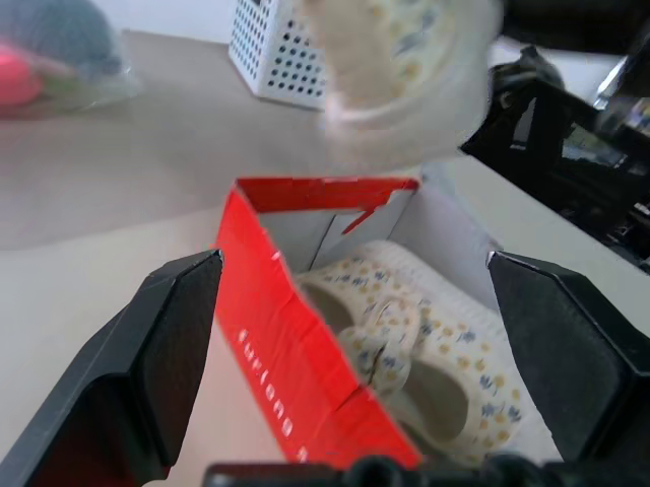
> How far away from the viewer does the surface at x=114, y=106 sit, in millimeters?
It's roughly 349 millimeters from the lens.
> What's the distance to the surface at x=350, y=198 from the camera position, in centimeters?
23.9 centimeters from the camera.
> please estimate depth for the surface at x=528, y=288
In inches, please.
Its depth is about 3.4 inches.
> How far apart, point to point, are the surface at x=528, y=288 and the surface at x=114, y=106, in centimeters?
Best guess: 37.2 centimeters.
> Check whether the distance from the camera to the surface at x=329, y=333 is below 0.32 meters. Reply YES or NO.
YES
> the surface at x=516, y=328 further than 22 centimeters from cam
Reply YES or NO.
NO
